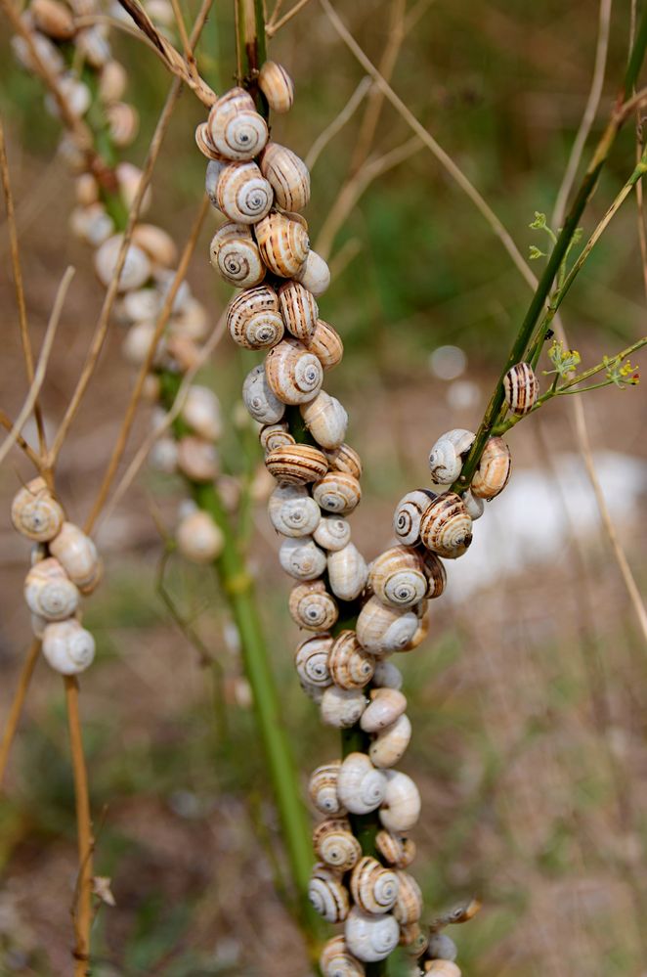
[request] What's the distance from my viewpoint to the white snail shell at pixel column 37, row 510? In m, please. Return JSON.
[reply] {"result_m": 0.383}
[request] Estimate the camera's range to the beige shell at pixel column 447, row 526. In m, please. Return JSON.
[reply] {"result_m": 0.318}
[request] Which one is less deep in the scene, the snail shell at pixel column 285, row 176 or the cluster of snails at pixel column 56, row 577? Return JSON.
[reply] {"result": "snail shell"}
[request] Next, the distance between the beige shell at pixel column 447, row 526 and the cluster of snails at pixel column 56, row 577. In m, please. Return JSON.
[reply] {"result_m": 0.118}
